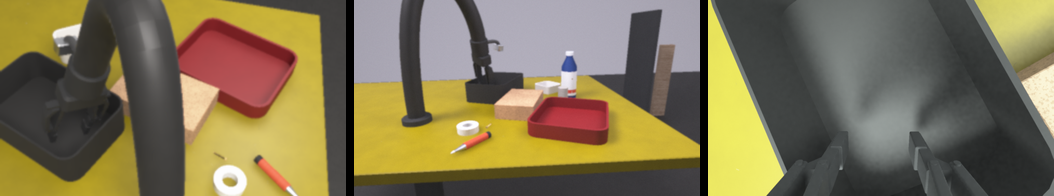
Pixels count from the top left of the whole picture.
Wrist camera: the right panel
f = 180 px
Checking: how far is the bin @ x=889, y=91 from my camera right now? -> about 19.9cm
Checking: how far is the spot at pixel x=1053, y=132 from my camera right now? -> about 12.6cm
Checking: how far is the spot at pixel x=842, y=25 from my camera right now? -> about 21.0cm
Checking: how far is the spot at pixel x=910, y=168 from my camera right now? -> about 19.5cm
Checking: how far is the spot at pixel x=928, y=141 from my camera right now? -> about 19.0cm
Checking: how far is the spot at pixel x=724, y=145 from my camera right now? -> about 25.8cm
